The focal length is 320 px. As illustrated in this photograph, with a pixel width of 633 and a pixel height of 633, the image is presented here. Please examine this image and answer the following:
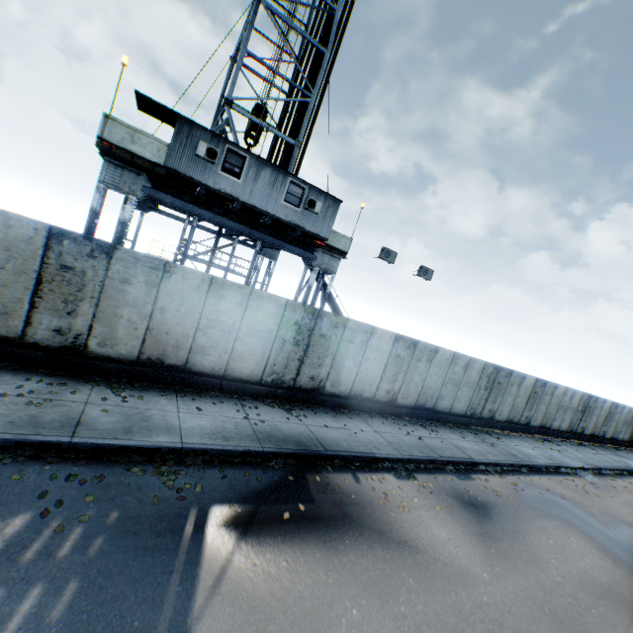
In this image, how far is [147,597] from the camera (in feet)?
12.7

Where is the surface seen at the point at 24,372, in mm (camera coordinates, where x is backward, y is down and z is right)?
(-7336, 1295, -6774)

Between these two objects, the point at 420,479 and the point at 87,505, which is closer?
the point at 87,505

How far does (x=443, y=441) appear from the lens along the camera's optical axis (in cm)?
1255

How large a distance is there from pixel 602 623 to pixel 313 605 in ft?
19.8

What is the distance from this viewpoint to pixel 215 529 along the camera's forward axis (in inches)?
203

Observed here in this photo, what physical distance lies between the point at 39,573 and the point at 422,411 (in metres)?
13.3

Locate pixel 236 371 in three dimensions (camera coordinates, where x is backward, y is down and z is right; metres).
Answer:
(-9.98, 1.73, -2.51)

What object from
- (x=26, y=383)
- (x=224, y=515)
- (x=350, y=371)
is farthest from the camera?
(x=350, y=371)

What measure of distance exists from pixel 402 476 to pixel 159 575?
6.75 metres

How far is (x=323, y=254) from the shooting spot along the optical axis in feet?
52.0

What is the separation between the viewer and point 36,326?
7520mm

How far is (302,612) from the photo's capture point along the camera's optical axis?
14.2 feet

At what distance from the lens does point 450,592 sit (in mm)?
5539

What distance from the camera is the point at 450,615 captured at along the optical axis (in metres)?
5.09

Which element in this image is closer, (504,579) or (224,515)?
(224,515)

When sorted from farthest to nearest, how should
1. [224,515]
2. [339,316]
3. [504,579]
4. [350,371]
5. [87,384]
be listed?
1. [350,371]
2. [339,316]
3. [87,384]
4. [504,579]
5. [224,515]

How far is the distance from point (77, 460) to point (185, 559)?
2753 millimetres

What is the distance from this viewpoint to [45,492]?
479cm

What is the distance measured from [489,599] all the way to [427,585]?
48.2 inches

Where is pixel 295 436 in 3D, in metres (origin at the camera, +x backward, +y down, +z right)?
(-8.77, 3.33, -0.59)

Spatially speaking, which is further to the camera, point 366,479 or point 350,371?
point 350,371

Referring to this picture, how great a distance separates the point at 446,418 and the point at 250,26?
66.4ft
